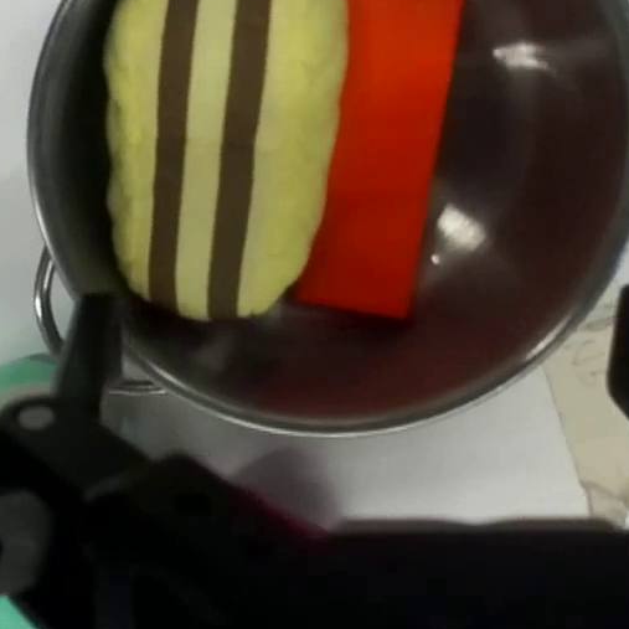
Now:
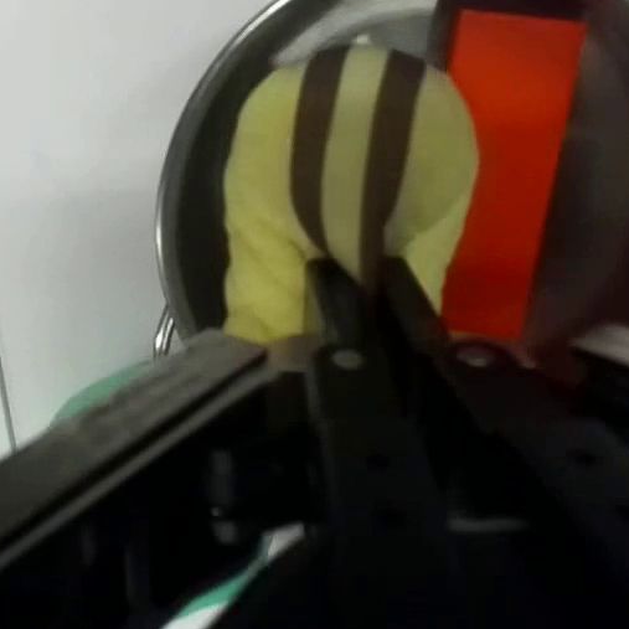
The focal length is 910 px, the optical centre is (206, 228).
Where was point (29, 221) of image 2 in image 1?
out of view
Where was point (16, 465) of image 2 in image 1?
on the gripper
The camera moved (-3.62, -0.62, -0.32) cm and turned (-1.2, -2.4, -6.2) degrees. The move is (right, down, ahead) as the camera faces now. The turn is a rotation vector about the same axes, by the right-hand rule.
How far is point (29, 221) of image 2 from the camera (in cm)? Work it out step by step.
Same point in image 1: out of view, so can't triangulate
Depth ≈ 26.2 cm
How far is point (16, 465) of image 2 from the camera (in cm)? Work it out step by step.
Same point in image 1: it moves with the camera, so can't triangulate
Depth ≈ 10.4 cm
